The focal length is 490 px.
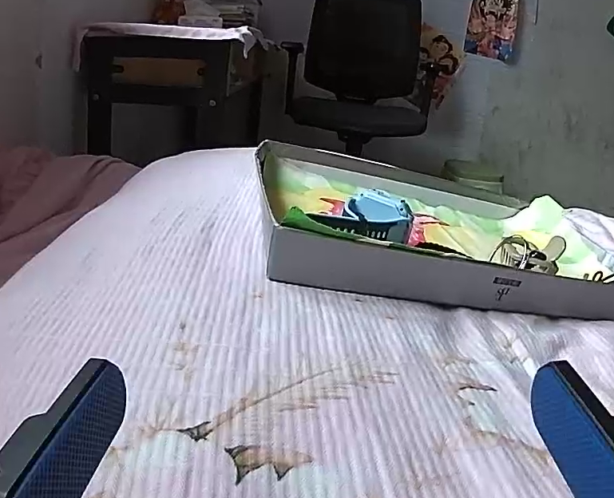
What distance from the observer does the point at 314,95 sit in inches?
79.33

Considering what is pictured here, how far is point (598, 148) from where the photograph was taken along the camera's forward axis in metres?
2.236

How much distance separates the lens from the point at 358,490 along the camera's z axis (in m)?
0.151

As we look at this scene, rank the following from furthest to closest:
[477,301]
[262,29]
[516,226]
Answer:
[262,29] → [516,226] → [477,301]

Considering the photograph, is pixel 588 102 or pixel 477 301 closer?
pixel 477 301

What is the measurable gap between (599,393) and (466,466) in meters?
0.139

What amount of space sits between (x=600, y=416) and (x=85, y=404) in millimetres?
102

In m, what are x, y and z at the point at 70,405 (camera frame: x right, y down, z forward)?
(-0.047, 0.031, 0.086)

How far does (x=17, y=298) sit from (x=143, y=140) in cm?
139.7

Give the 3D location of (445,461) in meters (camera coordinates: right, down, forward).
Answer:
(0.051, 0.081, 0.169)

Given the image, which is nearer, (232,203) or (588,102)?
(232,203)

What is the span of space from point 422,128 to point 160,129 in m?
0.940

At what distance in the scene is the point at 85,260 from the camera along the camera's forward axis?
30.1 cm

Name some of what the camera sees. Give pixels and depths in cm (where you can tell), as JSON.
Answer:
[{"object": "shallow white box", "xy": [465, 286], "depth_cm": 31.8}, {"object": "blue watch", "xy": [374, 215]}, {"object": "desk", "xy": [170, 83], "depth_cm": 107.8}]

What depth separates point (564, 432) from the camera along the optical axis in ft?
0.290

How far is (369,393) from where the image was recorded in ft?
0.666

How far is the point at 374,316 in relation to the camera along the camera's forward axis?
0.919ft

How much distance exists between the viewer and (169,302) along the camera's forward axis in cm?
25.5
